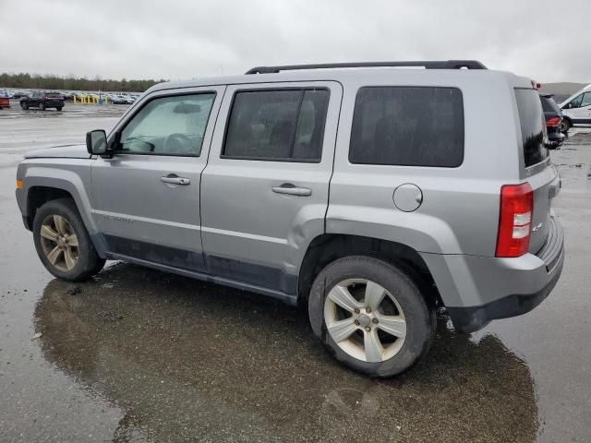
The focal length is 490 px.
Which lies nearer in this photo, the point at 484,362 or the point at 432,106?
the point at 432,106

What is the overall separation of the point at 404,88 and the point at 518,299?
54.0 inches

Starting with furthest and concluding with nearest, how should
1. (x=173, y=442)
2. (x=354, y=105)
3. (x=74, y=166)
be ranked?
(x=74, y=166), (x=354, y=105), (x=173, y=442)

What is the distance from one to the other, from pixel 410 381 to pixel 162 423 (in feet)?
4.97

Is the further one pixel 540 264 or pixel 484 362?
pixel 484 362

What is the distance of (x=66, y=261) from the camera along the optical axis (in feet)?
15.2

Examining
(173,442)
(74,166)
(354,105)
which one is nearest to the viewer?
(173,442)

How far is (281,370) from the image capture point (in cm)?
321

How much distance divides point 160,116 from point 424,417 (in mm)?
2955

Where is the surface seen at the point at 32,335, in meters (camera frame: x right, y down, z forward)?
(-1.95, 0.85, 3.65)

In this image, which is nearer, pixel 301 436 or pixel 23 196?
pixel 301 436

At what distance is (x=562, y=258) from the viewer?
10.9ft

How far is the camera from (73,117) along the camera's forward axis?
30984 mm

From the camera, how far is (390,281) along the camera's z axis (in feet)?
9.61

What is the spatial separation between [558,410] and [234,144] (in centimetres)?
264

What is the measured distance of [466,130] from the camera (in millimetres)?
2705

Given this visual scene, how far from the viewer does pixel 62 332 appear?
12.1 ft

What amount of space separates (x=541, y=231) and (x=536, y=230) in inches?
6.9

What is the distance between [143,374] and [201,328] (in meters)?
0.71

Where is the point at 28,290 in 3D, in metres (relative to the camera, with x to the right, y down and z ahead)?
(-2.44, 0.63, 4.48)

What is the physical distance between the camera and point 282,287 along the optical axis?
3.39m

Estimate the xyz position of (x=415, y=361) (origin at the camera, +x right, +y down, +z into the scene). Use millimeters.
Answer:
(728, 852, 2986)

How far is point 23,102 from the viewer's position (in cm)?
3912
